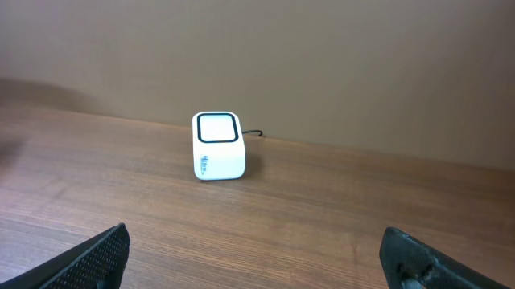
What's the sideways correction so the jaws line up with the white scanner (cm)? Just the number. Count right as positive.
-6.4

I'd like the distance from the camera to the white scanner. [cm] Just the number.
44.8

